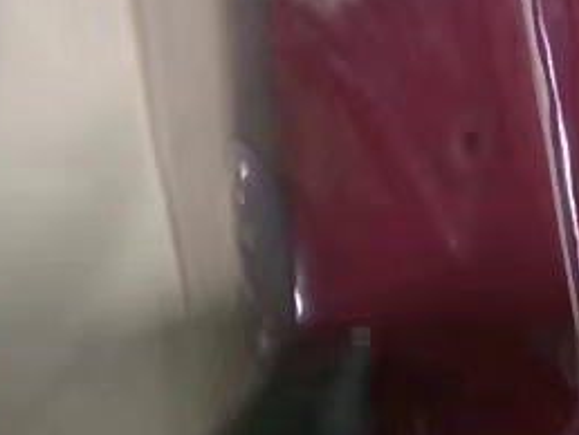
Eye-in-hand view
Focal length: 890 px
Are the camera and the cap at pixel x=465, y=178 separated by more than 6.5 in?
nope

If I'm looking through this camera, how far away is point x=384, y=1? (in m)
0.10 m

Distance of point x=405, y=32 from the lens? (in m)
0.10 m

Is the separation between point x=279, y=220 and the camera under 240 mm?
yep

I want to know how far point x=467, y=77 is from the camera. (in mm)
102 mm

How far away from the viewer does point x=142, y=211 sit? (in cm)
11 cm

